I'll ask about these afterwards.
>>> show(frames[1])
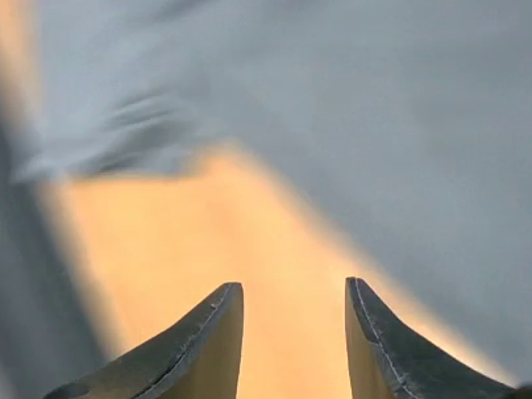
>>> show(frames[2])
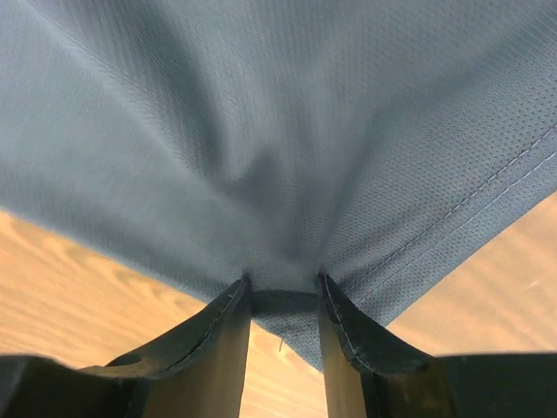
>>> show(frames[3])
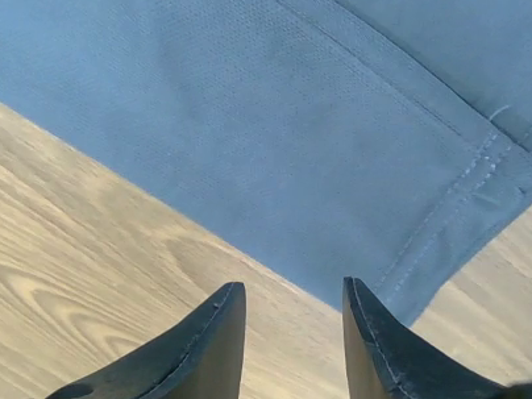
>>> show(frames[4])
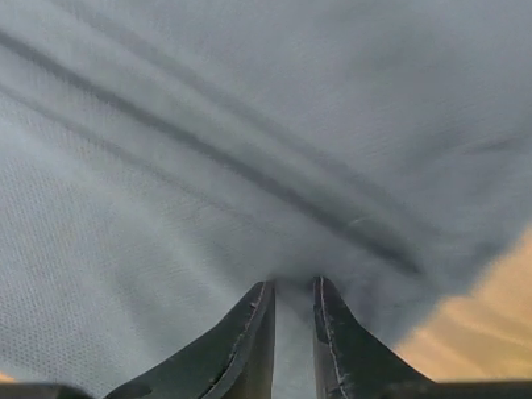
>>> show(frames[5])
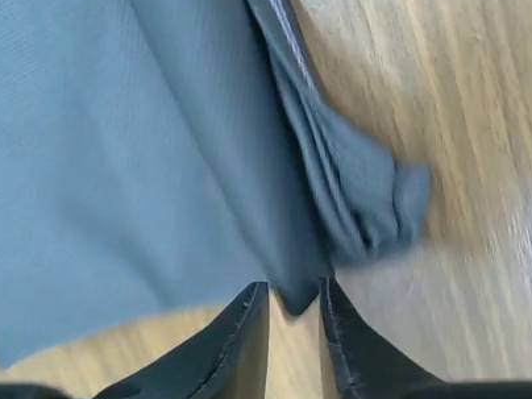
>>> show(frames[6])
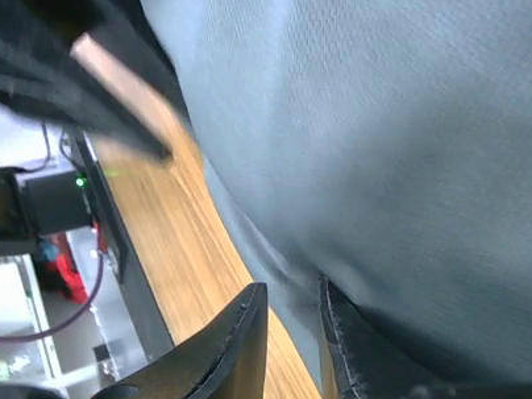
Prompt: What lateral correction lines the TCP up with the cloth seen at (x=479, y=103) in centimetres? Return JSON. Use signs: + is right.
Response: {"right_cm": 3.3}

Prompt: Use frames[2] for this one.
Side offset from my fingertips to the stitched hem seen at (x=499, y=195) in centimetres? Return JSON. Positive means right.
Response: {"right_cm": 6.7}

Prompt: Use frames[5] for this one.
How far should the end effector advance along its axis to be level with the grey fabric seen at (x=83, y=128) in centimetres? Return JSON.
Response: {"estimate_cm": 5.8}

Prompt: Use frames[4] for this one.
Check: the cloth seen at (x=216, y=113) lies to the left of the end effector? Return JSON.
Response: {"estimate": true}

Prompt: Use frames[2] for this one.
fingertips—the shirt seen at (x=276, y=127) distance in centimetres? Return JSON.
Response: {"estimate_cm": 6.4}

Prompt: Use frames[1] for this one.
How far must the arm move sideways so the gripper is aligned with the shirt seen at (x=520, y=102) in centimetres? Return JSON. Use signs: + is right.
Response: {"right_cm": 9.1}

